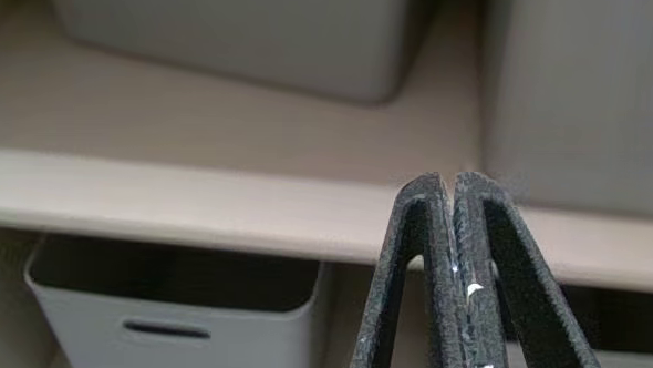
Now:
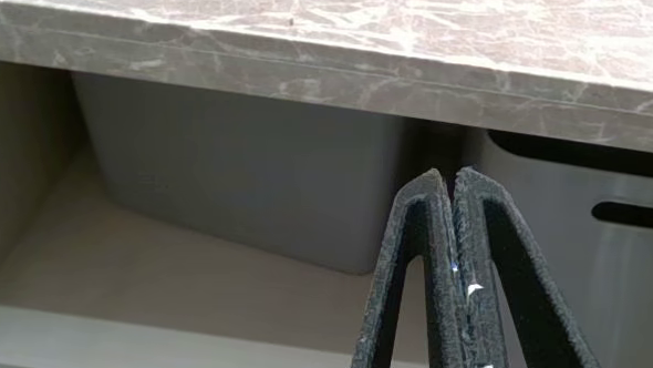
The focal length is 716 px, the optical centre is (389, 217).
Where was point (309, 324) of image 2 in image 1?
[313, 155]
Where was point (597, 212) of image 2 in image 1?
out of view
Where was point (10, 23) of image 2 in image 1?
out of view
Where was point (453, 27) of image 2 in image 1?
out of view
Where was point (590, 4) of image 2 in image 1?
out of view
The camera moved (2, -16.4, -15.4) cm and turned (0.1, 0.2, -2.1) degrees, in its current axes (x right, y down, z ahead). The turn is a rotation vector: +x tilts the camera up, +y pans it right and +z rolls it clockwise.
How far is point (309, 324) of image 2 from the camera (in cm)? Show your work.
Match in image 1: (313, 155)
Lens distortion: small
Without the rotation = (313, 155) rotated by (-0.1, -0.2, 2.1) degrees = (313, 153)
Shift in y = 153 - 324 = -171 px
Pixels from centre = 153 - 217 = -64 px
Depth = (focal length * move down - pixels from centre * move ahead) / shift = (716 * (-16.4) - (-64) * (-15.4)) / (-171) = (-11742.4 - 985.6) / (-171) = -12728 / (-171) = 74.4 cm
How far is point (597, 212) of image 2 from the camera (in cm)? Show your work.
Match in image 1: out of view, so can't triangulate
Depth ~ 53.5 cm
